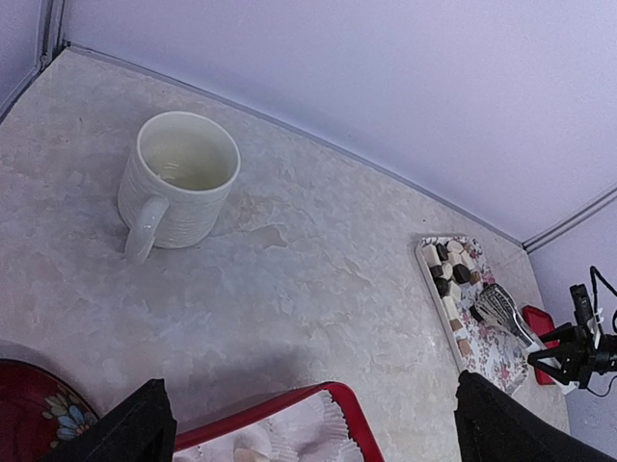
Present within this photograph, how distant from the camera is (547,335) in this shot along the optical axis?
0.414 meters

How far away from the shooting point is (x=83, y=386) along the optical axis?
19.8 cm

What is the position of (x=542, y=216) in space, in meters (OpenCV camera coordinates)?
(0.613, -0.041, 0.752)

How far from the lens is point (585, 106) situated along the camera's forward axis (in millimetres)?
462

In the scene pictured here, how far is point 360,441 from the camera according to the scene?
25.5 cm

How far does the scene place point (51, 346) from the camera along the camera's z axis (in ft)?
0.650

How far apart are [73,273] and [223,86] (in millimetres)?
329

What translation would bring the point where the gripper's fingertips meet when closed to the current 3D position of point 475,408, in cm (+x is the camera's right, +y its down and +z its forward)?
(4.6, 0.0, -1.4)

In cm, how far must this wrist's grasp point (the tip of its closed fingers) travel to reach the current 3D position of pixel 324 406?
20.7

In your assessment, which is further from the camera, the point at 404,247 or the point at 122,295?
the point at 404,247

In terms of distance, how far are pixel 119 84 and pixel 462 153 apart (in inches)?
22.24

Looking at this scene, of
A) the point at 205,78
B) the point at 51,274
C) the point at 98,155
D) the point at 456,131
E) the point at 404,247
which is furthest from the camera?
the point at 456,131

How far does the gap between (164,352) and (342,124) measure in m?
0.415

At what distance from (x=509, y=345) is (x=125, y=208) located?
63.6 centimetres

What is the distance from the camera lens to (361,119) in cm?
51.0

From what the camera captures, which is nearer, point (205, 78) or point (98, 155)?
point (98, 155)

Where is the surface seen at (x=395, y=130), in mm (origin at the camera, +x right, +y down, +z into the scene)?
(141, -166, 529)

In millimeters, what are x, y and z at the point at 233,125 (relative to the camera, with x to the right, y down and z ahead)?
(-100, -140, 427)

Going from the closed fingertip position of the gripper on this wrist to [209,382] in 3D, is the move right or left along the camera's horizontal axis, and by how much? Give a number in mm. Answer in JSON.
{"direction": "left", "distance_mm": 84}

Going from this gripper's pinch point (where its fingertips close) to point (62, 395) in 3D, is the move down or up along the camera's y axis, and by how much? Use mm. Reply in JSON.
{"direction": "down", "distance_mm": 64}

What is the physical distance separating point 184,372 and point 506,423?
0.248 meters

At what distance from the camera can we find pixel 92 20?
32.5 centimetres

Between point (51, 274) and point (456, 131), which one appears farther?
point (456, 131)

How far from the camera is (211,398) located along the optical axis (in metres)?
0.250

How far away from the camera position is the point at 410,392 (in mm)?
363

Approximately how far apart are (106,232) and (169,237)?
0.062 m

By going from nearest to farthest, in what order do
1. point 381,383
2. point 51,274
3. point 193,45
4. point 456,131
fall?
point 51,274, point 381,383, point 193,45, point 456,131
